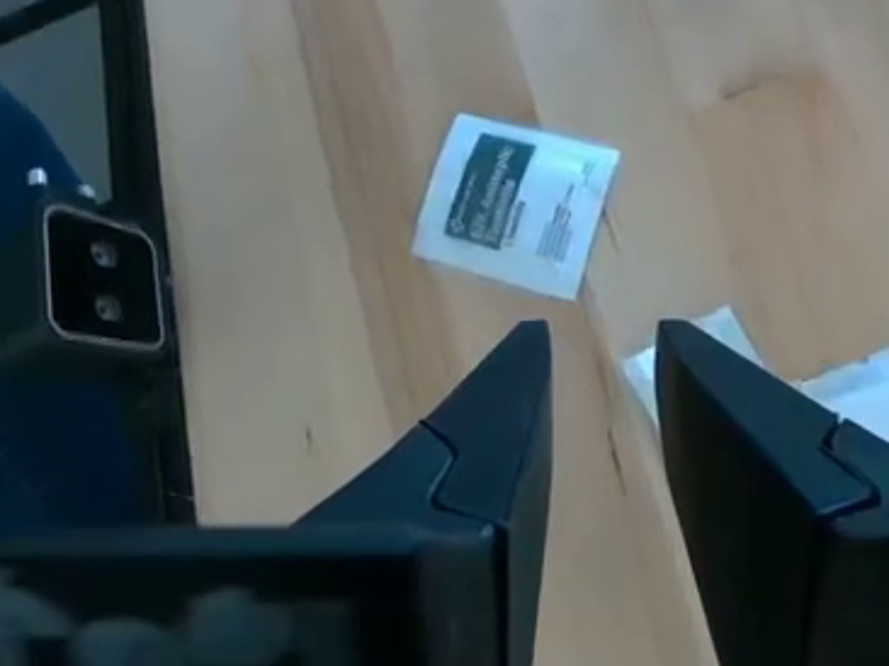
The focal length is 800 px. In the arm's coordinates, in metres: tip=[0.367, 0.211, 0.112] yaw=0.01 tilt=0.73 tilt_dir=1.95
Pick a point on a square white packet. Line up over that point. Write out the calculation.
Square white packet: at (518, 181)
Spot straight below the gripper: (719, 425)
Error right in the picture ≈ -0.057 m
Error up in the picture ≈ 0.077 m
Picture right, in the arm's axes = (cos(yaw), sin(yaw)) = (cos(0.01), sin(0.01)) = (1.000, 0.010)
Picture up, in the arm's axes = (-sin(yaw), cos(yaw)) = (-0.010, 1.000)
Move = error right × picture right + error up × picture up = -0.057 × (1.000, 0.010) + 0.077 × (-0.010, 1.000) = (-0.058, 0.076) m
New position = tip + move = (0.367, 0.211) + (-0.058, 0.076) = (0.309, 0.287) m
Distance to move = √((-0.058)² + 0.076²) = 0.096 m
Lined up before moving (within 0.02 m)? 0.096 ≥ 0.02, so no
